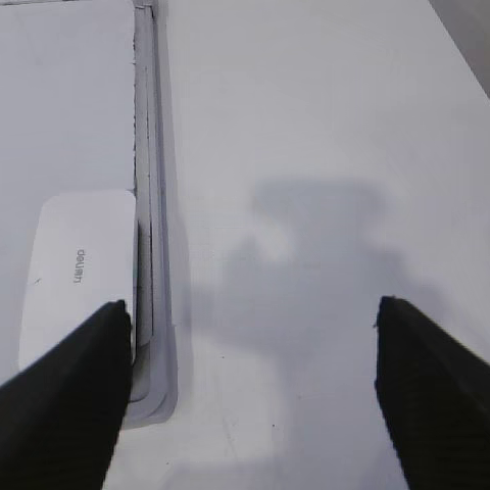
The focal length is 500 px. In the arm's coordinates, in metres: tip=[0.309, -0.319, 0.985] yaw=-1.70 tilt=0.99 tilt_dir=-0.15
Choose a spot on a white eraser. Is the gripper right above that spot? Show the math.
White eraser: at (82, 270)
Spot straight below the gripper: (236, 455)
Error right in the image ≈ -0.094 m
Error up in the image ≈ 0.099 m
Image right, in the arm's axes = (cos(yaw), sin(yaw)) = (cos(-1.70), sin(-1.70)) = (-0.129, -0.992)
Image up, in the arm's axes = (-sin(yaw), cos(yaw)) = (0.992, -0.129)
Move = error right · image right + error up · image up = -0.094 · (-0.129, -0.992) + 0.099 · (0.992, -0.129) = (0.110, 0.080) m
Target = tip + move = (0.309, -0.319) + (0.110, 0.080) = (0.419, -0.239) m
Distance to move = √(0.110² + 0.080²) = 0.136 m
Lined up (within 0.02 m)? 0.136 ≥ 0.02, so no
